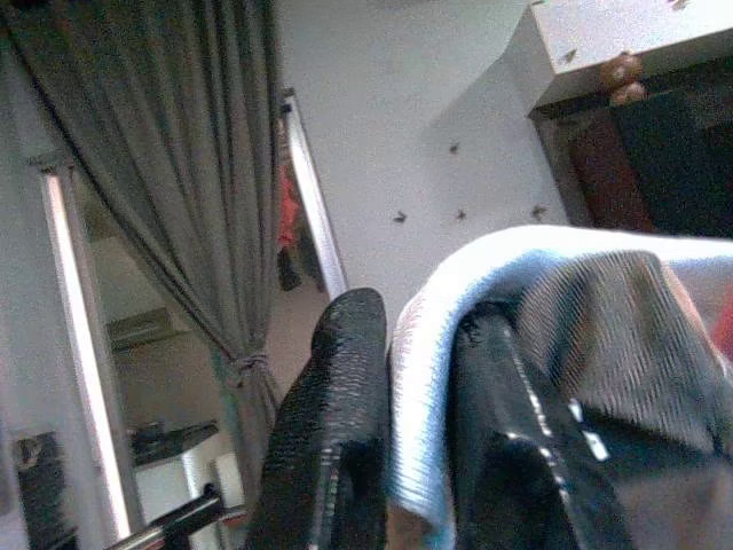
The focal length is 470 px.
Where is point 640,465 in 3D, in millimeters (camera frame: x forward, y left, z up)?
(73, -43, -30)

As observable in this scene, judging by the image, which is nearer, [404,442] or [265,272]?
[404,442]

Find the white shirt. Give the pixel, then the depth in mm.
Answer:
(574,287), 85 mm

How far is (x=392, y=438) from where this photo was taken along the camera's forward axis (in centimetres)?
6.8

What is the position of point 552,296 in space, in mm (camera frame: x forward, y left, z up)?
(85, -34, -4)

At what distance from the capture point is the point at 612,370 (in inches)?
3.03

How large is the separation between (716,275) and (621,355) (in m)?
0.037

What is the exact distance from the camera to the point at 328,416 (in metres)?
0.060

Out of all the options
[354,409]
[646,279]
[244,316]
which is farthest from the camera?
[244,316]

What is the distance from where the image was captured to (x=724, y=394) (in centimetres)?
7.6

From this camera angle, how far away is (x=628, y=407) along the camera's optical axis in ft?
0.244

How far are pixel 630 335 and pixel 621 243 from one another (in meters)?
0.021

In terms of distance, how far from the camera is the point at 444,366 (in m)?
0.073

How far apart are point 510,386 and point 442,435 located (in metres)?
0.013

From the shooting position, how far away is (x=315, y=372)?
0.068 m

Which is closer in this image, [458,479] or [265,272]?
[458,479]

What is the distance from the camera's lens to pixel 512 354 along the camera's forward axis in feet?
0.230

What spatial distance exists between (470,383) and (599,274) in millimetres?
37
